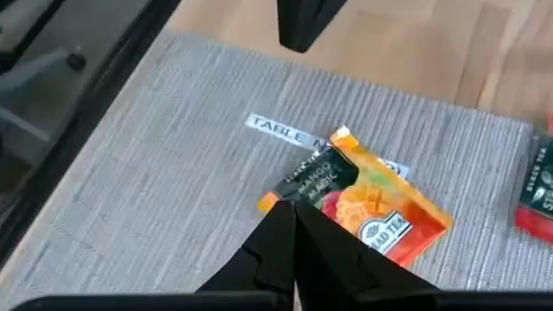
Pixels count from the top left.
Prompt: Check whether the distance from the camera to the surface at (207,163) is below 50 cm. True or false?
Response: true

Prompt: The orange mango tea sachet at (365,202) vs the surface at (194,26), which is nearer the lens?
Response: the orange mango tea sachet at (365,202)

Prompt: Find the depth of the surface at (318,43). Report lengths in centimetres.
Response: Looks like 24.9 cm.

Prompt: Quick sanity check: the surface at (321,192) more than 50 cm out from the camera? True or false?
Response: false

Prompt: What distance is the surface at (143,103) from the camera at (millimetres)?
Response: Maybe 257 mm.

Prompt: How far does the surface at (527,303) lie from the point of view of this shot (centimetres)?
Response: Close to 3.5 cm.

